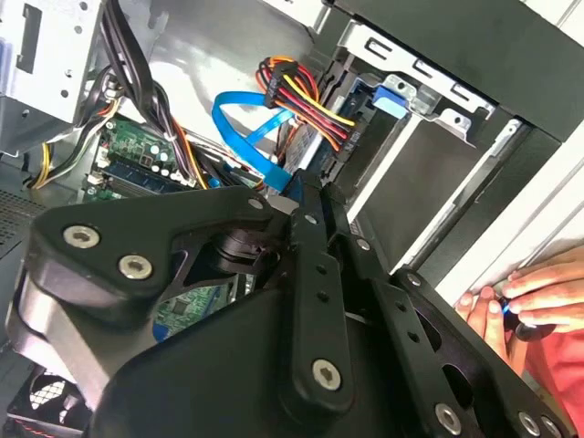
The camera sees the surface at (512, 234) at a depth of 16 inches.
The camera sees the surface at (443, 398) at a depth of 3 inches.
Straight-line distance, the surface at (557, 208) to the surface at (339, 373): 17 inches.
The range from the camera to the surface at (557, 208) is 16 inches.
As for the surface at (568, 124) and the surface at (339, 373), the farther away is the surface at (568, 124).
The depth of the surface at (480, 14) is 6 inches.
